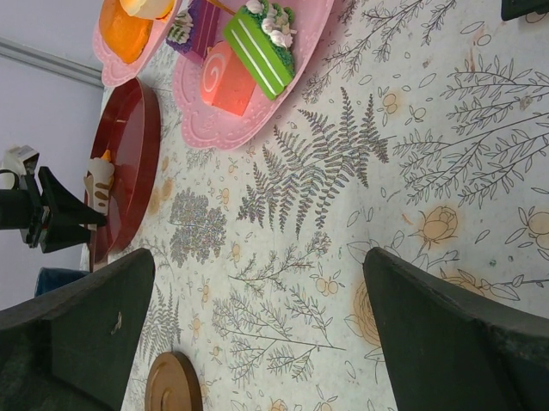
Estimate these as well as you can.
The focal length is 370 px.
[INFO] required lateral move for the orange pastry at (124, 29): left
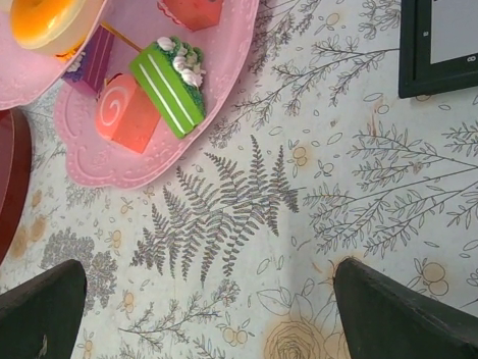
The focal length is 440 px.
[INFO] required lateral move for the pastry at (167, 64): left
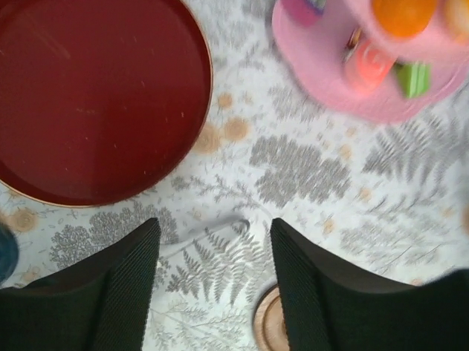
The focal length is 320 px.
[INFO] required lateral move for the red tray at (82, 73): left
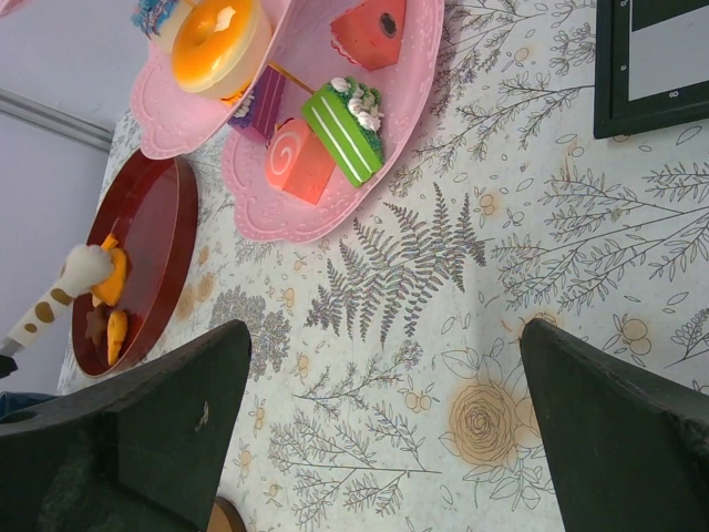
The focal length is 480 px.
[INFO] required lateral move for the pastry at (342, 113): left
